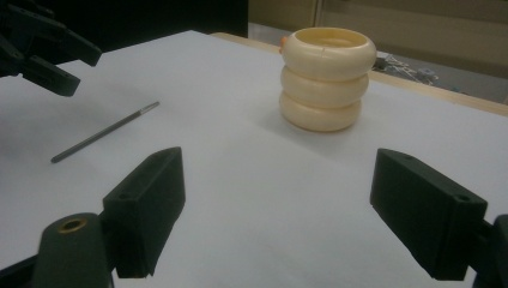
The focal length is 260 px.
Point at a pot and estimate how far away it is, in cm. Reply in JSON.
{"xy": [326, 77], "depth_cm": 26.9}
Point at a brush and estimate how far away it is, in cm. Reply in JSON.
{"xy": [104, 132], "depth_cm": 31.4}
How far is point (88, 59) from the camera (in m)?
0.31
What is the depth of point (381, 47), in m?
1.54
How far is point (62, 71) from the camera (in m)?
0.25
